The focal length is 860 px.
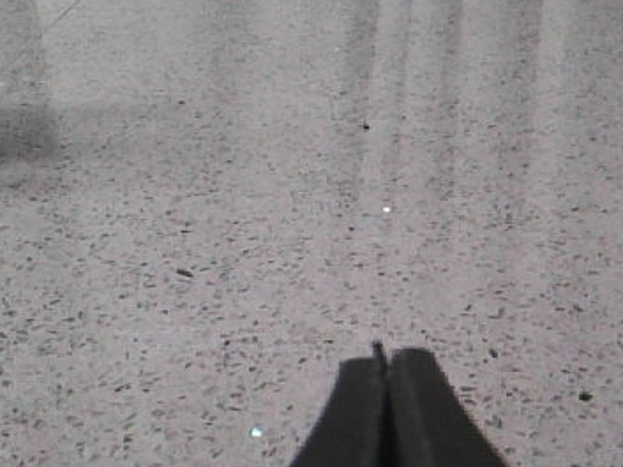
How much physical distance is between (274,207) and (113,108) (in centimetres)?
12.2

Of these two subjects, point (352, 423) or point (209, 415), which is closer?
point (352, 423)

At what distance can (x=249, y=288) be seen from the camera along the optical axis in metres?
0.271

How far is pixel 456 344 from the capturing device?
0.242 meters

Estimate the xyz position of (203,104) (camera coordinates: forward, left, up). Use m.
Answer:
(0.395, 0.049, 0.059)

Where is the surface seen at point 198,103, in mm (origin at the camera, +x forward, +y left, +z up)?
(398, 51, 60)

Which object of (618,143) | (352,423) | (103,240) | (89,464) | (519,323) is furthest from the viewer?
(618,143)

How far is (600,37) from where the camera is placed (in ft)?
1.468

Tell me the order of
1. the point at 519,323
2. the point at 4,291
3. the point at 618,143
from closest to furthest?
the point at 519,323
the point at 4,291
the point at 618,143

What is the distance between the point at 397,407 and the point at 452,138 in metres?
0.267

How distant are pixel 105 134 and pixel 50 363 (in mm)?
148

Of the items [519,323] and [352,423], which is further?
[519,323]

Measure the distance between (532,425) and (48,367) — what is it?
130mm

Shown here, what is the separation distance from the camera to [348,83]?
0.408m

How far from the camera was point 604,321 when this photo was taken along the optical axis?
24.6 centimetres

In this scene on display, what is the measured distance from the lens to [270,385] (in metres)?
0.233

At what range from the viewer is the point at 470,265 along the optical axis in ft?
0.899

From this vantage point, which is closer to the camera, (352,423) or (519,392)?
(352,423)

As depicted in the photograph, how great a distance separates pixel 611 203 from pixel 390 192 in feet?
0.261

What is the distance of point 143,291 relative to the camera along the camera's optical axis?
0.893 feet

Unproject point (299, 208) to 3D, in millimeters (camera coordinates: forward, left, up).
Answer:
(310, 4, 9)

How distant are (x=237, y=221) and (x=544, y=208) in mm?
108

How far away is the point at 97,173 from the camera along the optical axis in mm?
342
